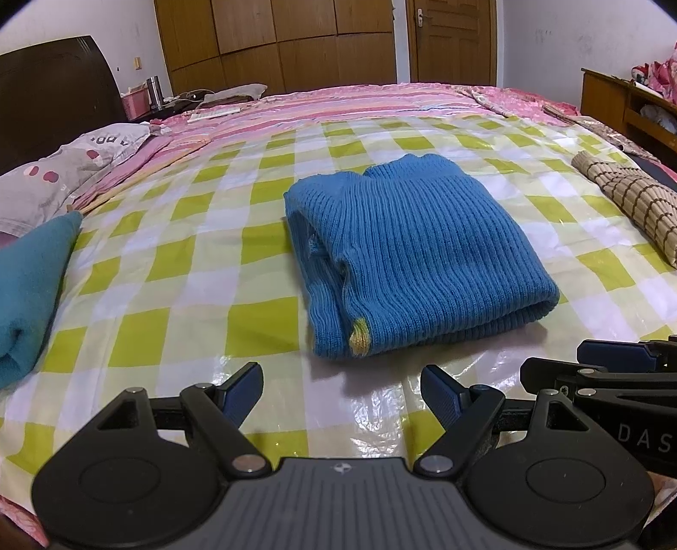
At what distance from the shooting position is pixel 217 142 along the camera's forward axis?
0.715 meters

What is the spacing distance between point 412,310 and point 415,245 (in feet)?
0.172

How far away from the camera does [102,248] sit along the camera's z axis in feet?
1.147

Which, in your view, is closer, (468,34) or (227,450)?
(227,450)

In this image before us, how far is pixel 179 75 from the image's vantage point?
180.3 centimetres

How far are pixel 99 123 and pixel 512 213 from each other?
146.6 cm

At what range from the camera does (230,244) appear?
1.025ft

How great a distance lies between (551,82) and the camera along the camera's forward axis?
1.776 meters

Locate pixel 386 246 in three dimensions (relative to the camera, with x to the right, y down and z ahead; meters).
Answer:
(0.032, -0.019, 0.211)

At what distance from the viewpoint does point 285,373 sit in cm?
19.8

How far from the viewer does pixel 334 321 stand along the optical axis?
0.192 m

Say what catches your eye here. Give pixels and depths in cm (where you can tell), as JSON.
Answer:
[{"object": "blue sweater", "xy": [408, 255], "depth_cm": 20.8}, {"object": "teal cloth", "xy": [27, 289]}, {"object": "plastic sheet", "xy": [202, 297], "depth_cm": 25.8}]

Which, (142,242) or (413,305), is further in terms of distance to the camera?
(142,242)

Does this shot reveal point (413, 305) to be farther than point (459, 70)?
No

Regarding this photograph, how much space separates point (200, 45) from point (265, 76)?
56.6 centimetres

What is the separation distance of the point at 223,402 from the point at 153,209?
1.323 ft

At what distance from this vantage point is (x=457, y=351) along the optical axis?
0.193 metres

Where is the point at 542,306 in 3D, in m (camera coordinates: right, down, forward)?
(0.140, 0.020, 0.186)
